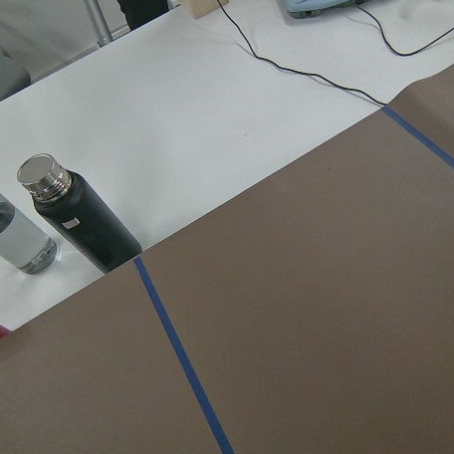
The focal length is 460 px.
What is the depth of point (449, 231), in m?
0.531
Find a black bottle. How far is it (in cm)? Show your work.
Pixel: (64, 199)
Endpoints: (56, 229), (96, 195)
Apparent size = sqrt((96 - 56)^2 + (229 - 195)^2) = 52 px
Actual size: about 6.6 cm
Depth = focal length * actual size / apparent size = 460 * 6.6 / 52 = 58.4 cm
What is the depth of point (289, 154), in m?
0.789
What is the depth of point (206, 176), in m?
0.800
